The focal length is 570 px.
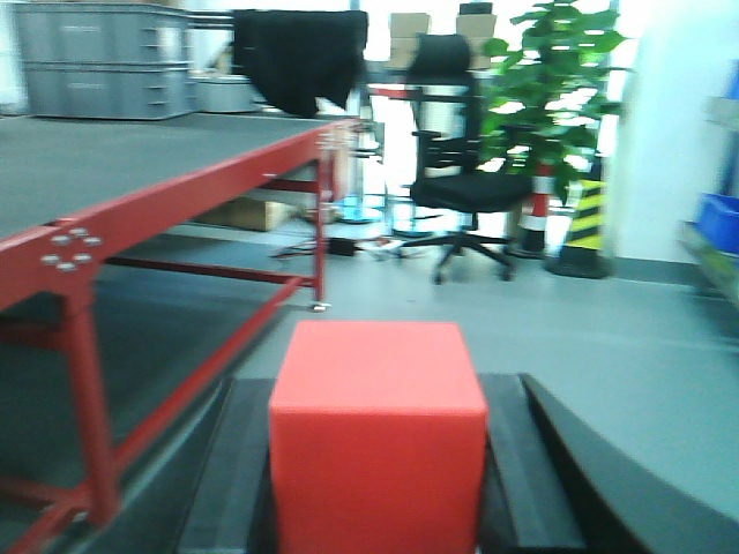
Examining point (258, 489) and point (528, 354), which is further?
point (528, 354)

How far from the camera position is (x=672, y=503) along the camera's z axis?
0.213 feet

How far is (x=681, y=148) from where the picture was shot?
2.52 metres

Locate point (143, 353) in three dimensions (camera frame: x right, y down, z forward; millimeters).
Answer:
(-661, 285, 1686)

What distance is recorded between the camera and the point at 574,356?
1.95 meters

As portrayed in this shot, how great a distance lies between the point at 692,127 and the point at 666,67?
28.1 centimetres

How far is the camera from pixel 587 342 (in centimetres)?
206.0

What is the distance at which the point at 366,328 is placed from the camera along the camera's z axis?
109 mm

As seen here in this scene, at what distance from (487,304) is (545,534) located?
234.4cm

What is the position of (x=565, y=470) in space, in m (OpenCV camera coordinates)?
(0.028, 0.030, 0.082)

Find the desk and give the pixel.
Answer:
(173, 197)

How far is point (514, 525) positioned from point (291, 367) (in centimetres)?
4.1

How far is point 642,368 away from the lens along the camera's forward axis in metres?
1.87

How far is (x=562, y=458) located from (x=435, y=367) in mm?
24

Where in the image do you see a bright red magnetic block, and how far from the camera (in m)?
[378, 433], 0.085 m

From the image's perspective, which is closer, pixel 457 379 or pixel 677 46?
pixel 457 379

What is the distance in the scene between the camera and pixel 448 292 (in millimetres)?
2495

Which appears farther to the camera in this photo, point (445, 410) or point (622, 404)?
point (622, 404)

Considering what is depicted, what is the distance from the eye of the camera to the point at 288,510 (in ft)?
0.29
